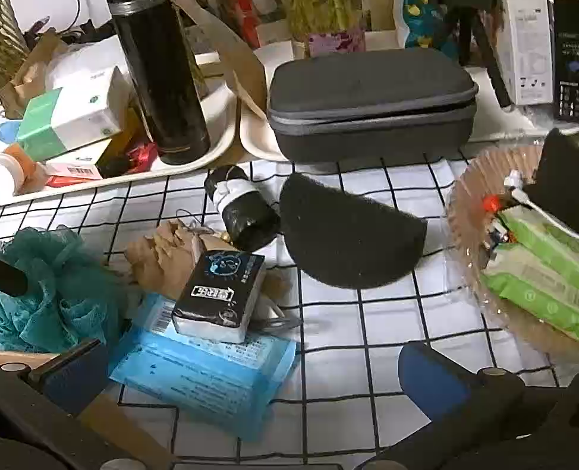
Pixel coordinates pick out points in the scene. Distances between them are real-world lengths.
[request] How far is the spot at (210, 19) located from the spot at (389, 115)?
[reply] 23.2 cm
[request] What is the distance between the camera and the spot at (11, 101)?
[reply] 57.6 cm
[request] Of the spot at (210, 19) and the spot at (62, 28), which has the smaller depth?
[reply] The spot at (210, 19)
